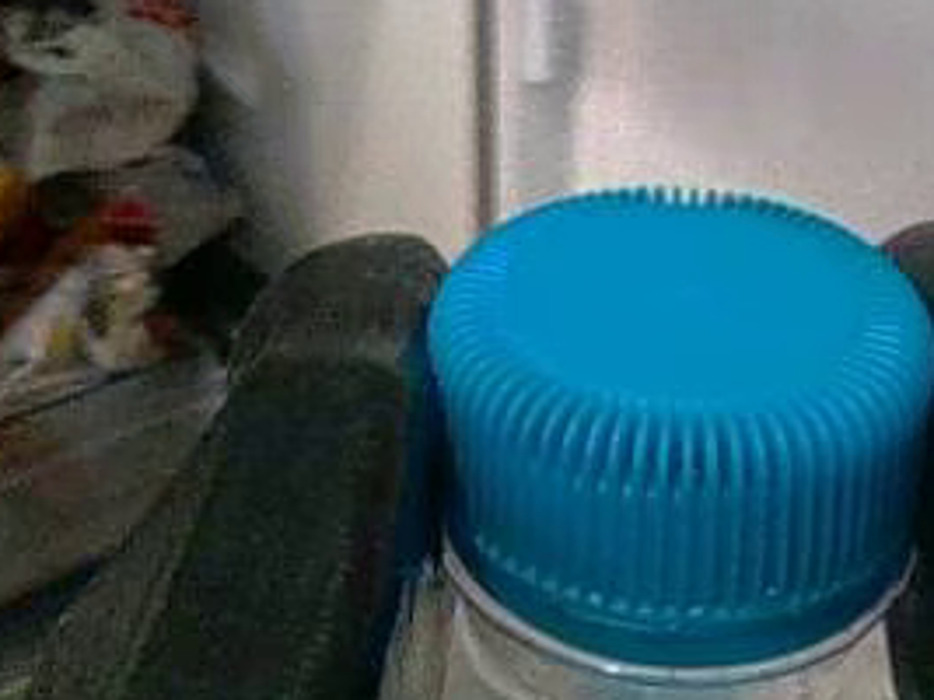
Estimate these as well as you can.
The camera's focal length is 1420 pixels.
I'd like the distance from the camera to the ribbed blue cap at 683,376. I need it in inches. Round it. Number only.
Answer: 3
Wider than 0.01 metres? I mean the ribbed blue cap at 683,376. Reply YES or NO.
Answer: YES
